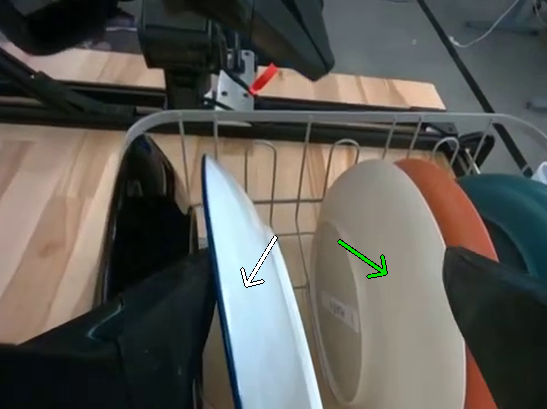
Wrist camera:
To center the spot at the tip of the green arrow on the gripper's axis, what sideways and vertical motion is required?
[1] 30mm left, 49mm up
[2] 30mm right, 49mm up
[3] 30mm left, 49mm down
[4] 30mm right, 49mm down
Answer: 4
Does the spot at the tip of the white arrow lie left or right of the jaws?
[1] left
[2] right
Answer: 1
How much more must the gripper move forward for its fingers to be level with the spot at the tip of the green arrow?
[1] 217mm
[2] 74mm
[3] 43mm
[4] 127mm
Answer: 2
